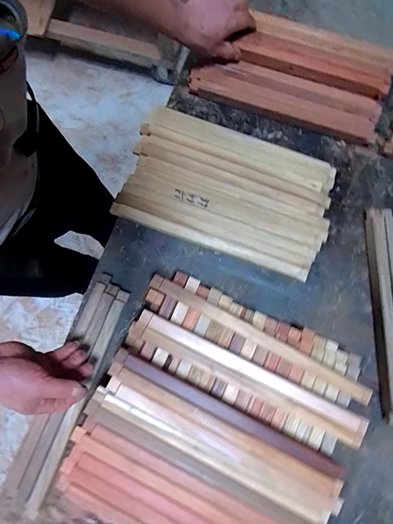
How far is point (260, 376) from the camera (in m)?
0.445
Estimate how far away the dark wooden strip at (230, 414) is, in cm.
44.2
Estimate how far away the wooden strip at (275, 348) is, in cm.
46.2
